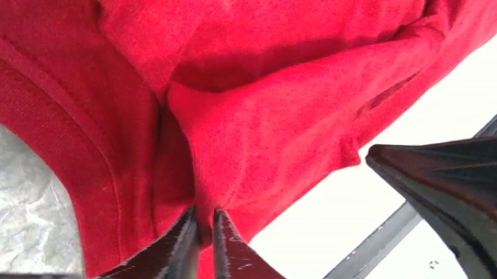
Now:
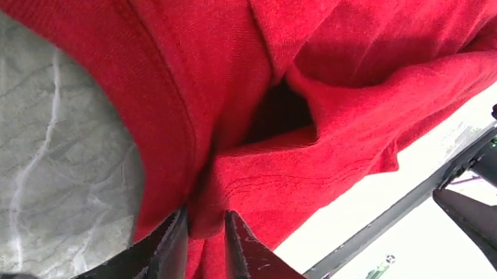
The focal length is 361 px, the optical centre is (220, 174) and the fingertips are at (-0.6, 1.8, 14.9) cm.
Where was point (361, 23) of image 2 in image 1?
[240, 36]
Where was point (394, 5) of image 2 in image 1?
[274, 17]
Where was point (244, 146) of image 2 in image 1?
[157, 156]
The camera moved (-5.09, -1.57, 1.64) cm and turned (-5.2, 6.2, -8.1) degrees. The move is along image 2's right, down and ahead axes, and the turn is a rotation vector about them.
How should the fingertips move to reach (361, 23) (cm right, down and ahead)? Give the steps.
In image 1: (240, 36)
Lens distortion: small
With the camera's turn undone = (240, 36) rotated by (5.2, -6.2, 8.1) degrees = (223, -1)
Disparity in x = 223 - 361 = -138 px
Pixels from centre = 223 - 220 = 3 px
Depth = (focal length · move right - pixels from centre · move ahead) / disparity = (361 · (-5.09) - 3 · 1.64) / (-138) = (-1837.49 - 4.92) / (-138) = -1842.41 / (-138) = 13.4 cm
Right of the camera ≈ 5.3 cm
Down from the camera ≈ -5.7 cm
Offset = (right, down, depth) - fingertips = (5.3, -5.7, 13.4) - (-0.6, 1.8, 14.9) = (5.9, -7.5, -1.5) cm
Is that point where the fingertips would close? no
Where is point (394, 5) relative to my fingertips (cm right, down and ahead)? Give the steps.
In image 1: (274, 17)
Lens distortion: small
With the camera's turn undone = (274, 17) rotated by (5.2, -6.2, 8.1) degrees = (261, -14)
Disparity in x = 261 - 394 = -133 px
Pixels from centre = 261 - 220 = 41 px
Depth = (focal length · move right - pixels from centre · move ahead) / disparity = (361 · (-5.09) - 41 · 1.64) / (-133) = (-1837.49 - 67.24) / (-133) = -1904.73 / (-133) = 14.3 cm
Right of the camera ≈ 7.1 cm
Down from the camera ≈ -6.8 cm
Offset = (right, down, depth) - fingertips = (7.1, -6.8, 14.3) - (-0.6, 1.8, 14.9) = (7.7, -8.6, -0.6) cm
Is that point where the fingertips would close? no
